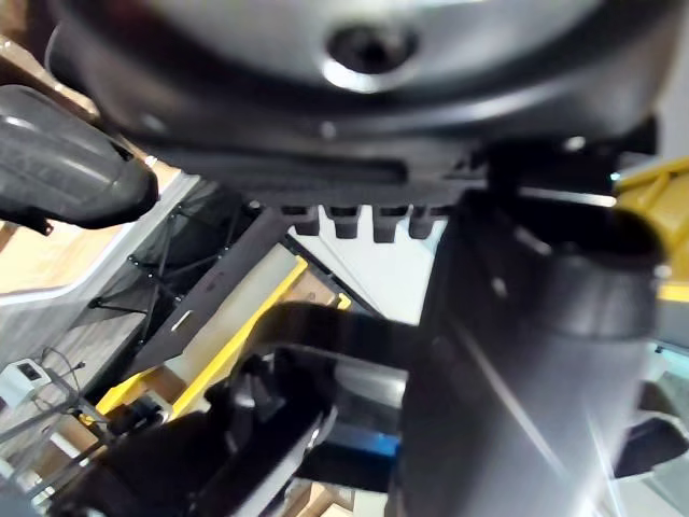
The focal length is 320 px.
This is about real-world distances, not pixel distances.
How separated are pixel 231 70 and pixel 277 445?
0.121 meters

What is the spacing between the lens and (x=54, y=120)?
0.323m

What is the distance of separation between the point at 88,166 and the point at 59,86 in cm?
8.9

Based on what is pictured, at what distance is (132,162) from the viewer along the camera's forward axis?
0.439 meters

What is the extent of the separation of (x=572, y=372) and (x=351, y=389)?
0.356 ft

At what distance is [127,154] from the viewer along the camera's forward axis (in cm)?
42.8

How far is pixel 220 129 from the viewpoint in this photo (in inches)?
1.82

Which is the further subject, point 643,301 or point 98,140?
point 98,140

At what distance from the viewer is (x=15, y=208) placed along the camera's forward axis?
1.146 ft

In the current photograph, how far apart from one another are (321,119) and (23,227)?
55.0 centimetres

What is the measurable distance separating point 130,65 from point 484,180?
54mm

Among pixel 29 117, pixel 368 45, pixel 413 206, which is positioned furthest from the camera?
pixel 29 117

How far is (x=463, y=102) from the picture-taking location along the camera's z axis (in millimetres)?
42

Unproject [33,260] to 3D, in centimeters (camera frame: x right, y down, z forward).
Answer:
(-46.7, -2.6, 45.7)

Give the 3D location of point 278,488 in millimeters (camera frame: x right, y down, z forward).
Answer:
(-30, 78, 120)

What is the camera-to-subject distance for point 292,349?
0.428ft

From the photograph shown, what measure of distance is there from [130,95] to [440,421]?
0.070m

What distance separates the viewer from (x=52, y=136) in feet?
1.069

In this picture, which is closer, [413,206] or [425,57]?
[425,57]

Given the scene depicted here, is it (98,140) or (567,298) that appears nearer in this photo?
(567,298)

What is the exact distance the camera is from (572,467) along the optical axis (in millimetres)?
46

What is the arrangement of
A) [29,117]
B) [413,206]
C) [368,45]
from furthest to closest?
[29,117], [413,206], [368,45]

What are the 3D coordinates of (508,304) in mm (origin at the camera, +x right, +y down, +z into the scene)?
(21, 4, 46)
